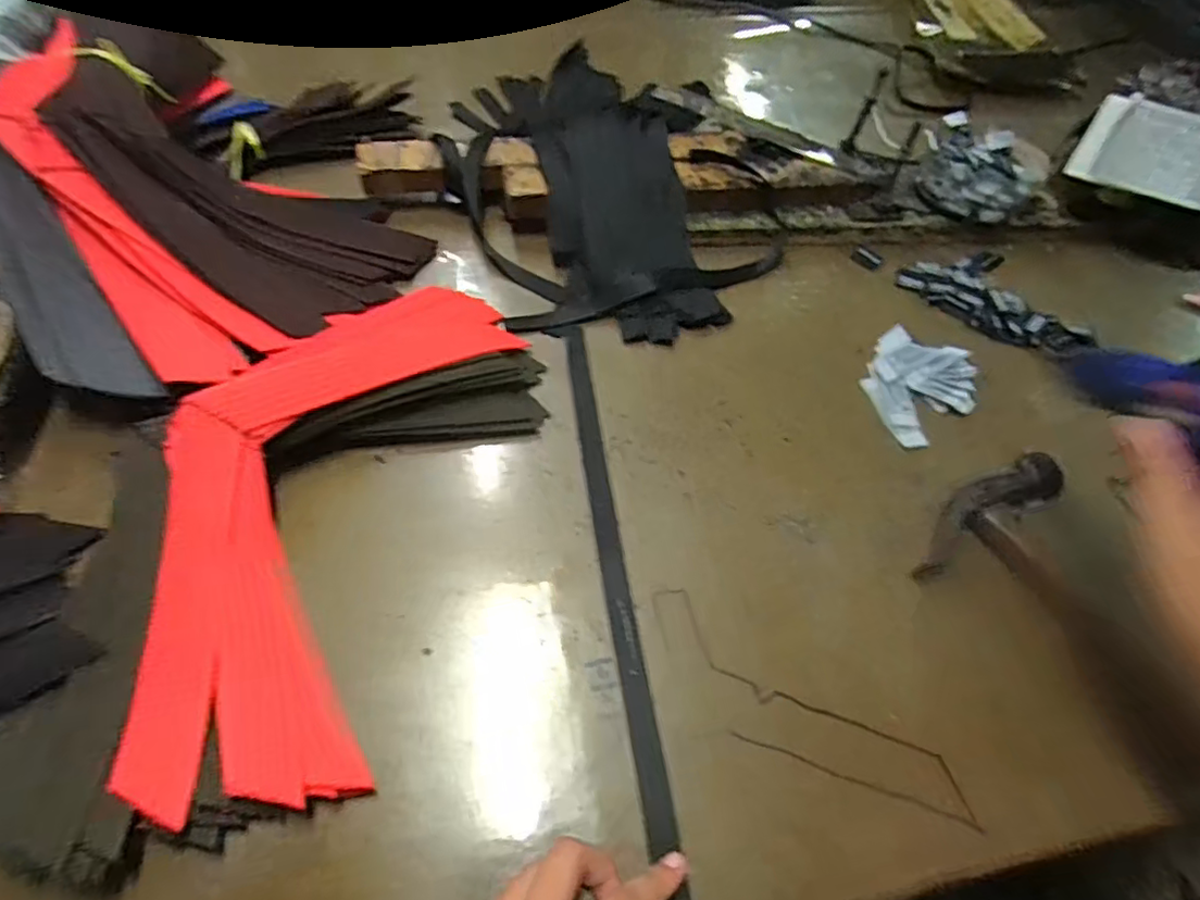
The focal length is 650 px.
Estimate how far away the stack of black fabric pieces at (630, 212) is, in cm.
51.6
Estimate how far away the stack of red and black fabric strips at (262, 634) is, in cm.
37.5
